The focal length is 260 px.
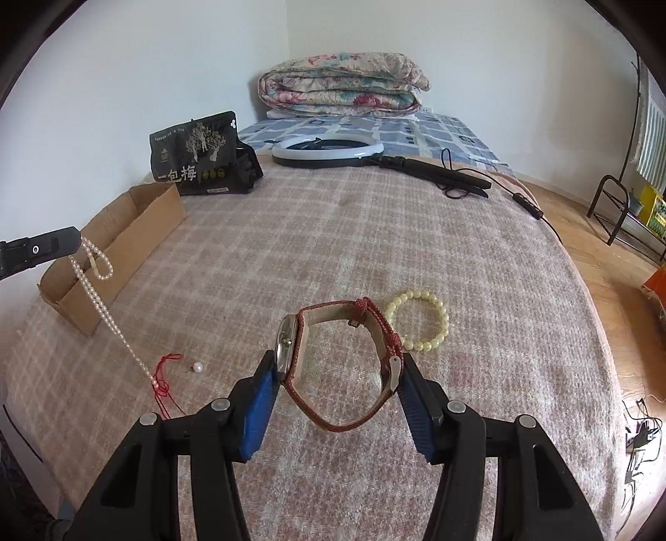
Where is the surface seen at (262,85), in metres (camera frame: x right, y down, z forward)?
(-0.323, -0.910, 0.841)

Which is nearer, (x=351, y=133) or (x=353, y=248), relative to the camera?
(x=353, y=248)

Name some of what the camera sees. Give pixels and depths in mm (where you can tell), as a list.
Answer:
- pale yellow bead bracelet (418,321)
- wristwatch (334,361): 192 mm
- loose pearl (196,368): 185 mm

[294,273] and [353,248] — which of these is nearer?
[294,273]

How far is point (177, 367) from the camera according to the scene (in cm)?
18.7

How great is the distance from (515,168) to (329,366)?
6.055 ft

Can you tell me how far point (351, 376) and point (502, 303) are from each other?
169 millimetres

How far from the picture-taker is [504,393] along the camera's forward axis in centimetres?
16.0

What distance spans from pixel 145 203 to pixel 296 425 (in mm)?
462

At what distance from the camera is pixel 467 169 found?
1.464 feet

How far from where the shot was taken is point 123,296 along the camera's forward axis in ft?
0.808

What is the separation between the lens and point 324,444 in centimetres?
15.0

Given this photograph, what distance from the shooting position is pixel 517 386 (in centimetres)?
16.1

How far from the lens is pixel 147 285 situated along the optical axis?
0.841ft

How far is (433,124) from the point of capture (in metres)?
0.913

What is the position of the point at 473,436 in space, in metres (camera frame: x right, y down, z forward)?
(0.039, 0.042, 0.056)

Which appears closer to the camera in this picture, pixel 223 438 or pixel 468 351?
pixel 223 438

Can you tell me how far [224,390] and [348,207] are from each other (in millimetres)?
274
